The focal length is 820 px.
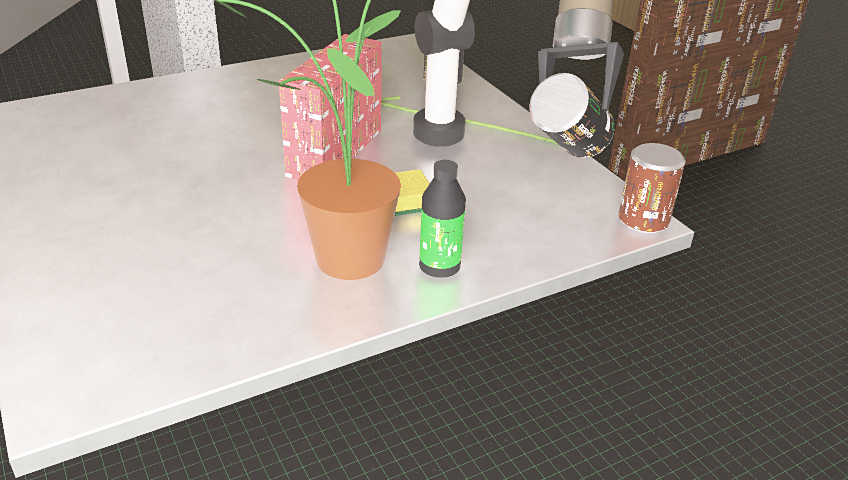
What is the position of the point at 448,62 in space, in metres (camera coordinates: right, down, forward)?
(0.039, -0.279, 1.288)

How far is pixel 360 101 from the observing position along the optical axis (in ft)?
4.212

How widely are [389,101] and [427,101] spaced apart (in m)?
0.165

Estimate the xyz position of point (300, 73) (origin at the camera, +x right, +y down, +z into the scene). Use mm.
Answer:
(-179, -242, 1189)

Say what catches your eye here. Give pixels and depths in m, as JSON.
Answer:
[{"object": "box", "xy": [316, 114], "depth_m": 1.173}]

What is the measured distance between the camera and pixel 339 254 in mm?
1027

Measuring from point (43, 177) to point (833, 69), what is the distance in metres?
3.943

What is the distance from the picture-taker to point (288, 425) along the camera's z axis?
207.8 centimetres

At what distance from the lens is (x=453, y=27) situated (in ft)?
4.092

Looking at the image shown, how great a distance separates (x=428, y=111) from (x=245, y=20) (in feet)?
10.719

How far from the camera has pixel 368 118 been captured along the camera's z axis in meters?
1.330

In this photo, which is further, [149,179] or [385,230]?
[149,179]

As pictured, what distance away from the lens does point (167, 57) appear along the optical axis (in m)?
2.436

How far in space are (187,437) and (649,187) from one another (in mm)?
1395

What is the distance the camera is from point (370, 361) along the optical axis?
227.6 cm

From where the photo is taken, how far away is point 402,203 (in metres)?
1.175

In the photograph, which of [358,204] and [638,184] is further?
[638,184]

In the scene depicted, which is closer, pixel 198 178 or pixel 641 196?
pixel 641 196
